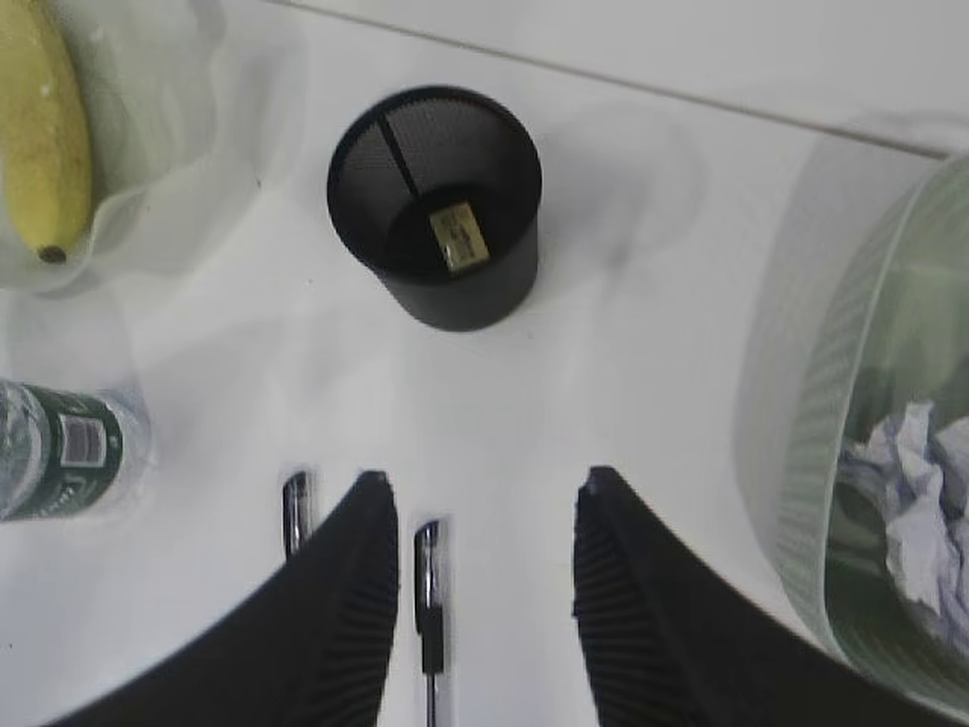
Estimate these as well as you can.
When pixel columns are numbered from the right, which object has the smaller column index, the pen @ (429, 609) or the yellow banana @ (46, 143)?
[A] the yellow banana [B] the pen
B
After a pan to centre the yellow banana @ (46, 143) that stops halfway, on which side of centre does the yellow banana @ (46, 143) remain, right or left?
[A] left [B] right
A
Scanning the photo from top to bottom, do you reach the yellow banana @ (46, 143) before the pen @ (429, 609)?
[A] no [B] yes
B
